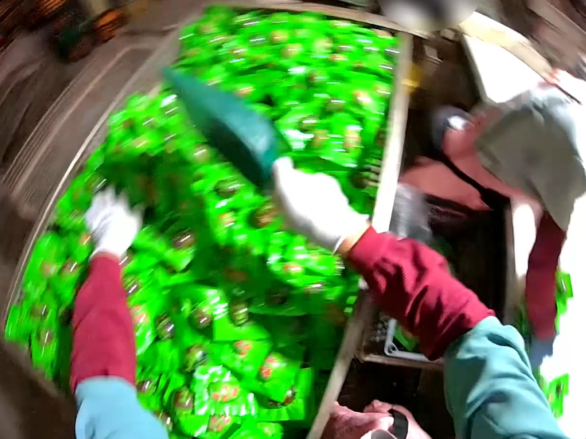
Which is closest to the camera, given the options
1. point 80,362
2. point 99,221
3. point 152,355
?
point 80,362

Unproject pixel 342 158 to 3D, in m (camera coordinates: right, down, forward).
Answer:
(0.101, -0.124, 0.592)

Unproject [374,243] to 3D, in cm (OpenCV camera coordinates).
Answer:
(9.2, 2.6, 32.9)

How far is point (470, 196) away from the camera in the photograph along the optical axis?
0.711 m

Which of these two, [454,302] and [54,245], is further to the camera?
[54,245]

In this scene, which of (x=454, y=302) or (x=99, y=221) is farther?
(x=99, y=221)

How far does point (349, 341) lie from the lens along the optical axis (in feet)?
1.325

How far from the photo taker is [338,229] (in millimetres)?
338

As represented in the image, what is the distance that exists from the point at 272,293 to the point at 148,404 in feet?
0.947

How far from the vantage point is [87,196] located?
1.629ft

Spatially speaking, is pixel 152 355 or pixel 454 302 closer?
pixel 454 302

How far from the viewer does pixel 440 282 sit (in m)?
0.305

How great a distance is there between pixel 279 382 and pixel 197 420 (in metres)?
0.141

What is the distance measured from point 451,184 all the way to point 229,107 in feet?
2.017

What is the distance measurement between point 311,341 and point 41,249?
0.591 meters

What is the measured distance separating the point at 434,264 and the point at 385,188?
0.206m

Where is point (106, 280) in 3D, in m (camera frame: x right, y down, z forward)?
(-0.272, 0.089, 0.370)

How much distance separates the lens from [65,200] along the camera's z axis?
0.517m

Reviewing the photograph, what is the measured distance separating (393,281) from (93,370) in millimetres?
377

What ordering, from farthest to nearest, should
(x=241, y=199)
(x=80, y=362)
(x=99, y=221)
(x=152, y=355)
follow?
(x=241, y=199), (x=99, y=221), (x=152, y=355), (x=80, y=362)

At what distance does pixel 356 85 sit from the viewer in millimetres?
604

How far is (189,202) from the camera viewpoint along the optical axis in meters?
0.555

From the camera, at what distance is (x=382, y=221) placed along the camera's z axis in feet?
1.542
